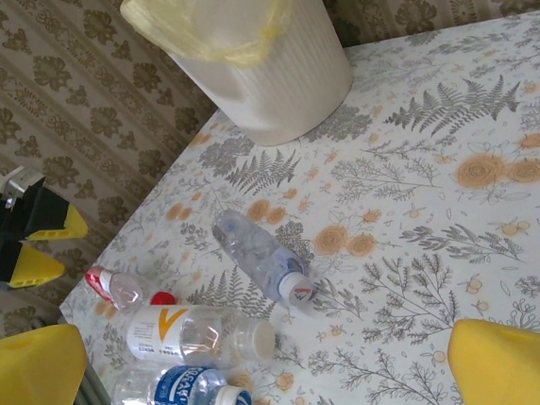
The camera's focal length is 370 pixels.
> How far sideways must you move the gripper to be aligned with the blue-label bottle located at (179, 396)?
The lateral move that lines the hand up with the blue-label bottle located at (179, 396) is 7.6 centimetres to the left.
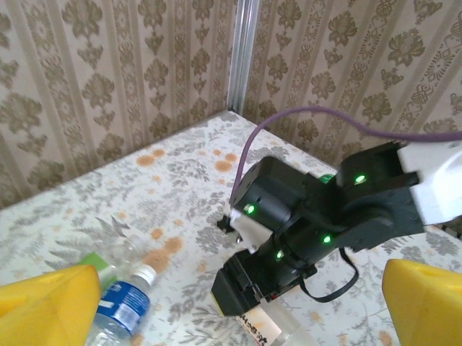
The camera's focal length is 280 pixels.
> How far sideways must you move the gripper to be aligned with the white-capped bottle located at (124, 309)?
The lateral move that lines the hand up with the white-capped bottle located at (124, 309) is 13.8 centimetres to the left.
